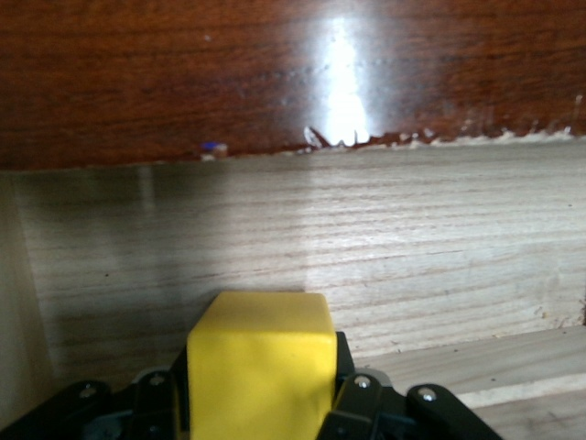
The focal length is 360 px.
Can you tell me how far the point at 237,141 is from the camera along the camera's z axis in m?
0.080

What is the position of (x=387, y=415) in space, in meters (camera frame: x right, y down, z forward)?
(0.027, 0.057, 0.103)

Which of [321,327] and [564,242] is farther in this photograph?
[564,242]

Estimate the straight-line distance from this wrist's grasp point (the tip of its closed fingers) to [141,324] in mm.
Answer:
66

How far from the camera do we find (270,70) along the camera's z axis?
0.079 m

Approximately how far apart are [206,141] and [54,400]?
0.090 m

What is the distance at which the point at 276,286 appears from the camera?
7.09 inches

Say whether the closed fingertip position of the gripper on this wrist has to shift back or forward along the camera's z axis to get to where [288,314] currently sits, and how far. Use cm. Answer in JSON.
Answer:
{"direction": "back", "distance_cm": 2.2}

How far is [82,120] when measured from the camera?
0.075 metres

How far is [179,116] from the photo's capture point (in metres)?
0.078

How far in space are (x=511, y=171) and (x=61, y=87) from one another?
20.4 centimetres

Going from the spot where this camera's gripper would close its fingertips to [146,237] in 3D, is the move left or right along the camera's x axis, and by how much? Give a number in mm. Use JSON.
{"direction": "left", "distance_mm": 59}

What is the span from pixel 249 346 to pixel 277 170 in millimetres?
84

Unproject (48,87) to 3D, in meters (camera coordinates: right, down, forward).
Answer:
(-0.051, -0.028, 0.073)

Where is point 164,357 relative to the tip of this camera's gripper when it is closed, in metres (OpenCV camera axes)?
(-0.055, 0.008, 0.014)

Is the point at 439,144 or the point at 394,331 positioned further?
the point at 394,331

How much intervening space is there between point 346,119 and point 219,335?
84 millimetres

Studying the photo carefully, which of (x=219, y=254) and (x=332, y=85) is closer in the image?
(x=332, y=85)

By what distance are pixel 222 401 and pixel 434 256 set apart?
130 millimetres

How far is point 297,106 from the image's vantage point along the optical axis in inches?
3.20

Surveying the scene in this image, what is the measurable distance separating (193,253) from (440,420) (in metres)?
0.123

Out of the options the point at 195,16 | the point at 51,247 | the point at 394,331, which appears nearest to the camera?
the point at 195,16

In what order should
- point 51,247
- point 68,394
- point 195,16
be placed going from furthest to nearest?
point 51,247
point 68,394
point 195,16

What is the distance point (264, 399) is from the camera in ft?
0.404

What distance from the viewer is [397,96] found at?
0.084 metres

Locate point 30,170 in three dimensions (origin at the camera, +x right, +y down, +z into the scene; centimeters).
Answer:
(-5.6, -1.1, 7.5)

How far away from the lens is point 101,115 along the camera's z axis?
7.5cm
